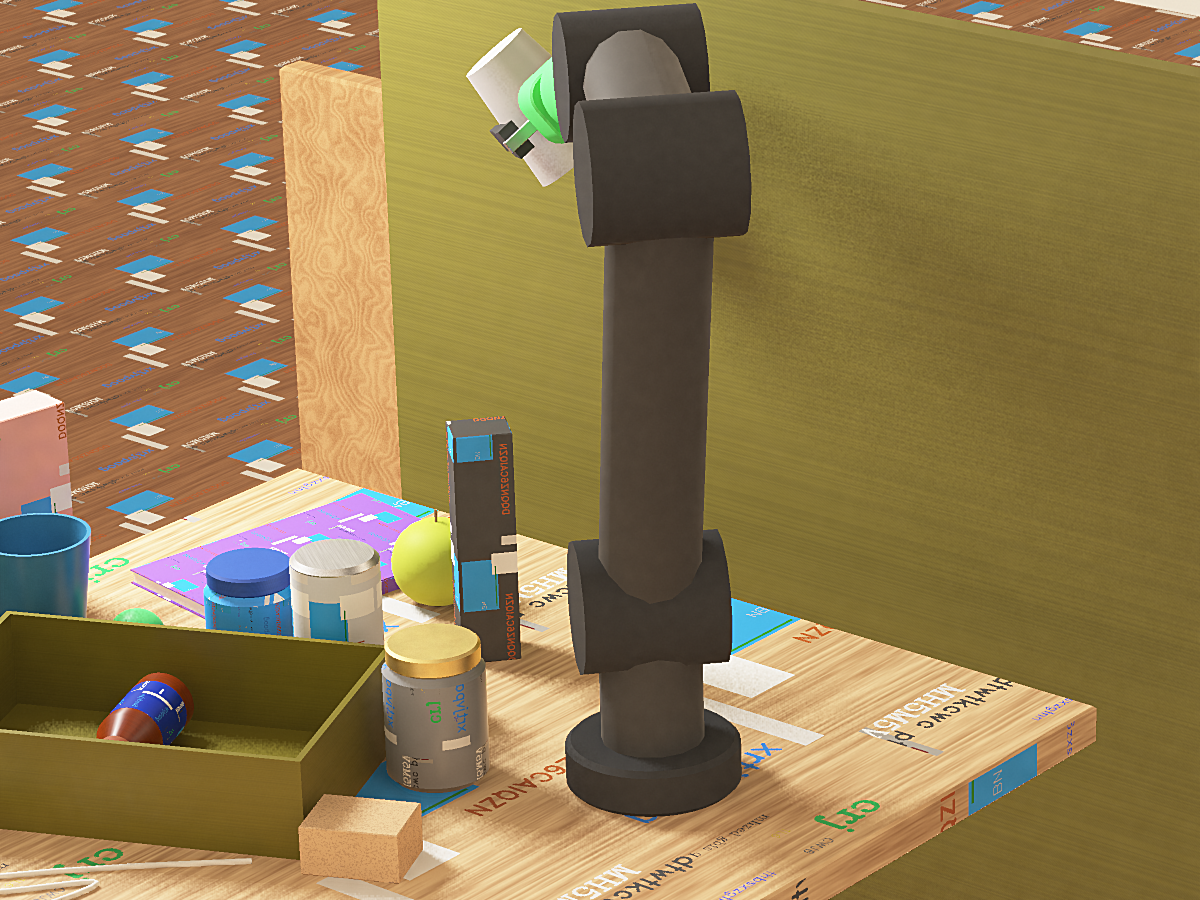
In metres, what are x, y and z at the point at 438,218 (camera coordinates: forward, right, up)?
(3.989, -0.134, 0.192)

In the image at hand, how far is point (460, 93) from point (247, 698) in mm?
653

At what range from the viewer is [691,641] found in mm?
3323

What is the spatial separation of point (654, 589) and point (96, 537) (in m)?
3.058

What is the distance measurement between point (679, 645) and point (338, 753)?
0.251 metres

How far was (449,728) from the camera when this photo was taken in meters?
3.376

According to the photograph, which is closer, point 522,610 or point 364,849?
point 364,849

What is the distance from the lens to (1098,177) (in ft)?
11.571

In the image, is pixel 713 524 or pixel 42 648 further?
pixel 713 524

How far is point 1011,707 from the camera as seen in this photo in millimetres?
3505

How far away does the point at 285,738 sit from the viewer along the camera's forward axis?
3.486 metres

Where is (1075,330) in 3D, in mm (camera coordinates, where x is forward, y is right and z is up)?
(3584, 354, 89)

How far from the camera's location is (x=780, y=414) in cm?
380.4

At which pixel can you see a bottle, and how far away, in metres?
[150, 712], 3.432 metres

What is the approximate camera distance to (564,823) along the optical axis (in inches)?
131.79

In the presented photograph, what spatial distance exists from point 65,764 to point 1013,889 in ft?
2.772

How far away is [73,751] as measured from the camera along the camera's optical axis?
3.326 metres

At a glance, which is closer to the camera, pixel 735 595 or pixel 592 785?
pixel 592 785
